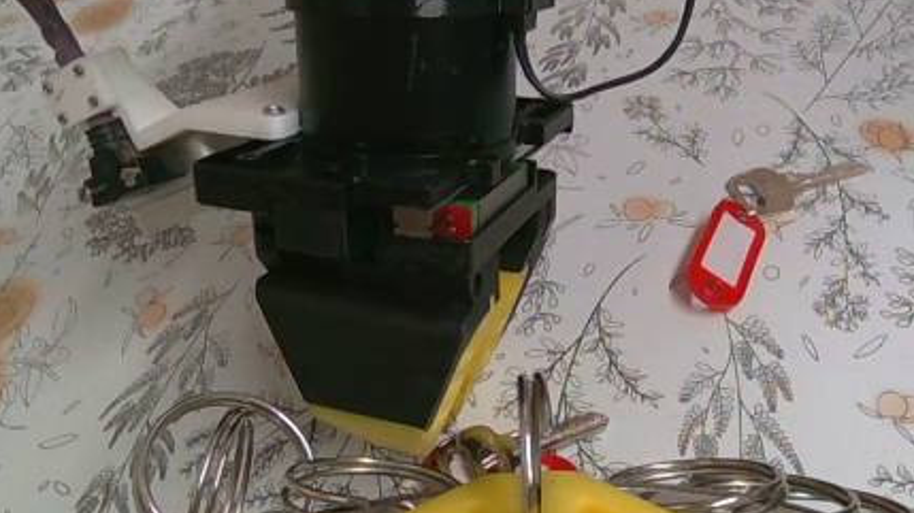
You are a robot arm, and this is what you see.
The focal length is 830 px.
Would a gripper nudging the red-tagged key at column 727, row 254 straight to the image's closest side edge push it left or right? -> right
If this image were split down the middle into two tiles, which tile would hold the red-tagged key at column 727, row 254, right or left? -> right
